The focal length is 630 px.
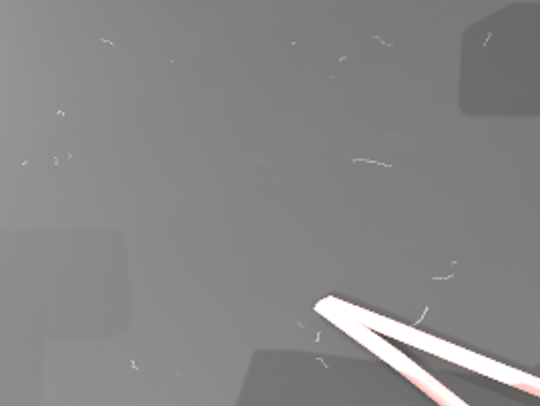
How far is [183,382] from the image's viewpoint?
156mm

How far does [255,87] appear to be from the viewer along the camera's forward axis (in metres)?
0.215

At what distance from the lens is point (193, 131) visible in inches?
8.01

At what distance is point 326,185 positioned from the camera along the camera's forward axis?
0.637ft

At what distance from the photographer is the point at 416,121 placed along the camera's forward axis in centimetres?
21.0

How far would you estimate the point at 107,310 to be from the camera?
6.54 inches

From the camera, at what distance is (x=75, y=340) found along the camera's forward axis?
16.1cm

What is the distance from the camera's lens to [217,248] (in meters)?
0.180
